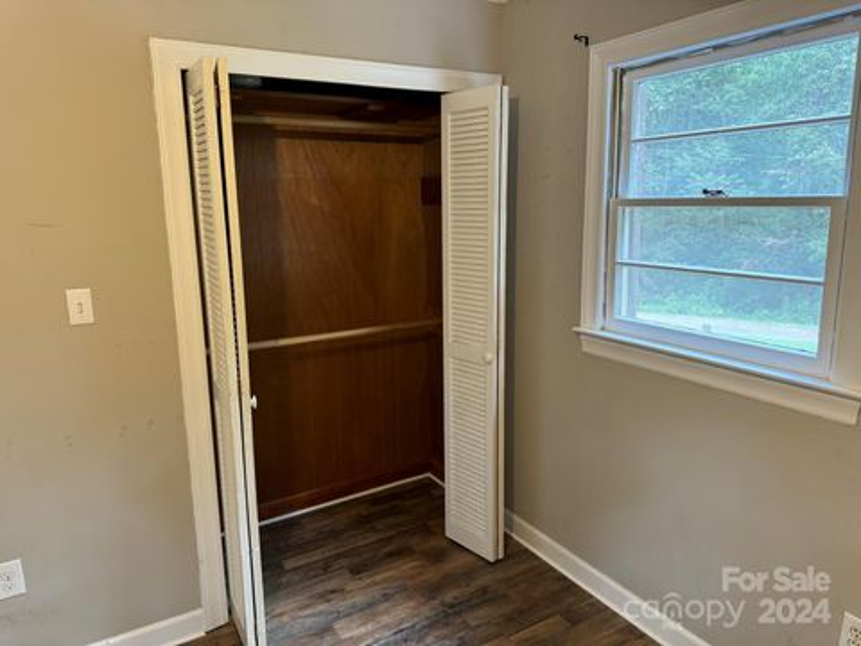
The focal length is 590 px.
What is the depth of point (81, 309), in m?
1.841
